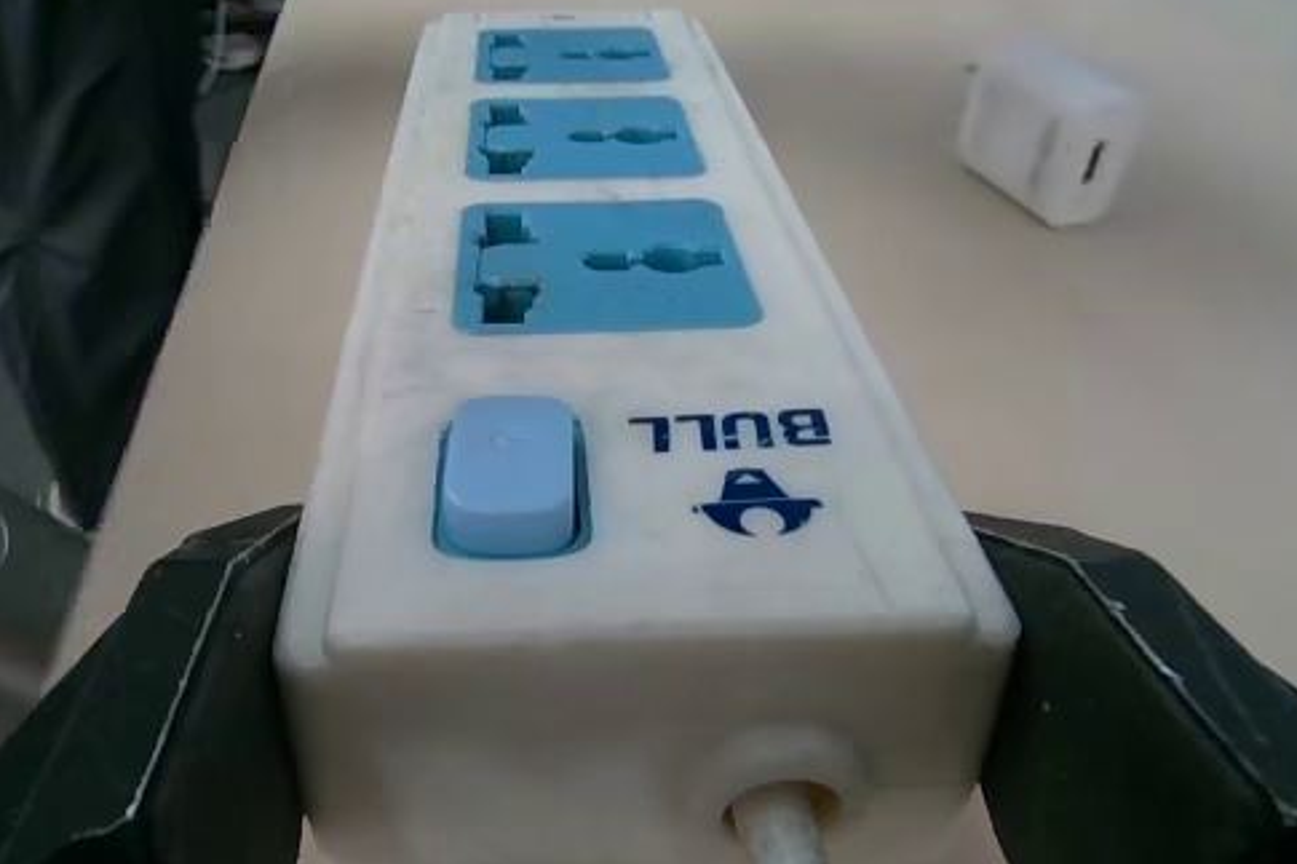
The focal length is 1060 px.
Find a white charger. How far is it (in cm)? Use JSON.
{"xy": [1052, 135], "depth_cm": 28.2}
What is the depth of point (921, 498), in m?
0.084
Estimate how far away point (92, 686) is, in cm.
6.6
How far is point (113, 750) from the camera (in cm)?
6.1
